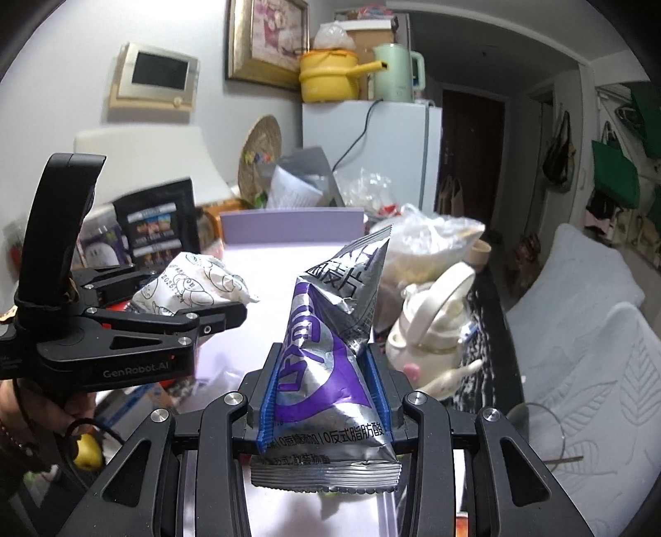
Which is further into the scene, the surface at (315, 96) or the surface at (451, 161)?
Answer: the surface at (451, 161)
How far does the white fridge at (371, 153) lie from the point of view of this shot?
Answer: 0.80 meters
Which is further off, the surface at (426, 317) or the surface at (478, 214)?
Answer: the surface at (478, 214)
distance from camera to the surface at (502, 266)?
Answer: 2.22 meters
How far is the surface at (426, 317) located from the white fridge at (371, 153)?
Answer: 0.76 meters
Less than 0.2 meters from the camera: is that where the surface at (284, 317) is? (yes/no)
Answer: no
From the camera, how far is the surface at (518, 159)?
Answer: 2.16 meters
